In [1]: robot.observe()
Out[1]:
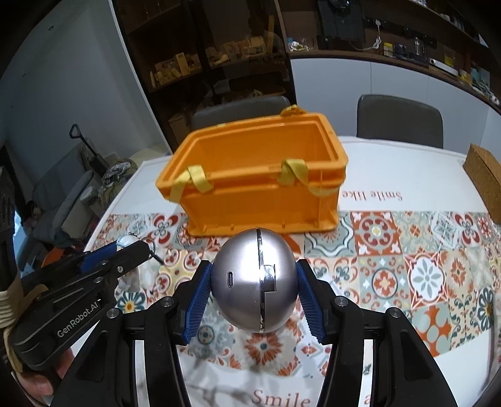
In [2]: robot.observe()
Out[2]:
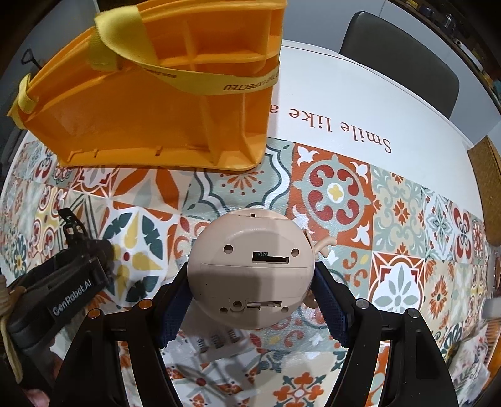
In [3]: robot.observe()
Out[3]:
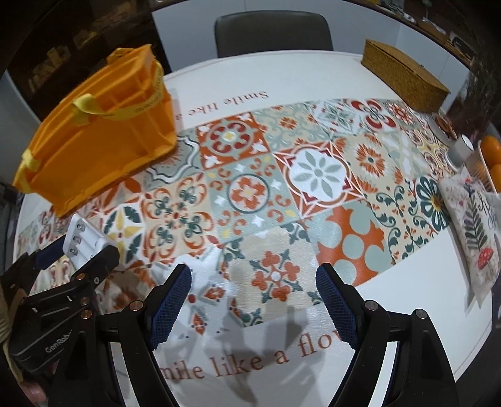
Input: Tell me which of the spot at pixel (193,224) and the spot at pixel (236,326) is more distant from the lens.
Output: the spot at pixel (193,224)
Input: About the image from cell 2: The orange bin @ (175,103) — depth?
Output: 10.3 centimeters
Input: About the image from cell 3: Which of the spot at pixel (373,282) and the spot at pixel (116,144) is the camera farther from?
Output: the spot at pixel (116,144)
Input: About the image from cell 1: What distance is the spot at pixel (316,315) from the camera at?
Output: 7.5 centimeters
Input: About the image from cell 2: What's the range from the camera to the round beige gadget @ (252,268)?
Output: 9.3 centimeters
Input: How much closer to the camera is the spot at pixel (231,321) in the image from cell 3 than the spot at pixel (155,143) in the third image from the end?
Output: 134.5 centimeters
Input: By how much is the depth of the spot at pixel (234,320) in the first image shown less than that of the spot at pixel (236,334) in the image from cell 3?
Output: 6.8 centimeters
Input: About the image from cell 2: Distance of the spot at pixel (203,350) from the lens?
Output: 12.3 centimeters
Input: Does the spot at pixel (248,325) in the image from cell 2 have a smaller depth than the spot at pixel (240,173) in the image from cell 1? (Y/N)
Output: Y
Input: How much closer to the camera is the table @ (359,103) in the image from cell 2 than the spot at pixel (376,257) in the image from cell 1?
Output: 5.0 centimeters
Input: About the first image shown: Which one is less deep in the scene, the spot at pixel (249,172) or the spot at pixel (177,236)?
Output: the spot at pixel (249,172)
